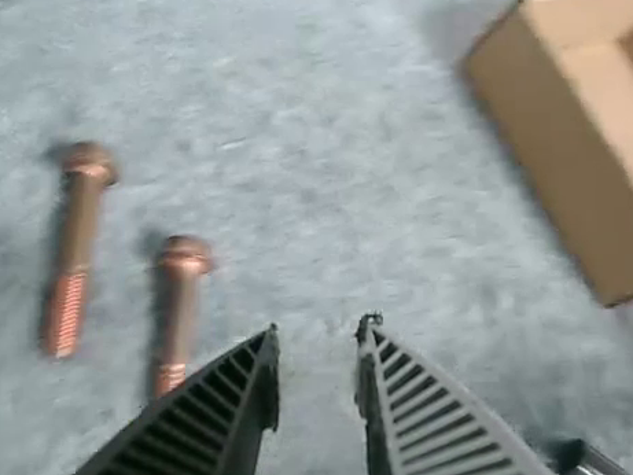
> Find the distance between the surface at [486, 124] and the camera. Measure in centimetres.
33.1
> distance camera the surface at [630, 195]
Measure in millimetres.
282
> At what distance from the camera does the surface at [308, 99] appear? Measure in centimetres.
28.7
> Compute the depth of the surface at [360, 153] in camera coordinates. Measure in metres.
0.287
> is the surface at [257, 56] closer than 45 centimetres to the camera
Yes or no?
Yes
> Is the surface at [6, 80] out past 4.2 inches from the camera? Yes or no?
Yes
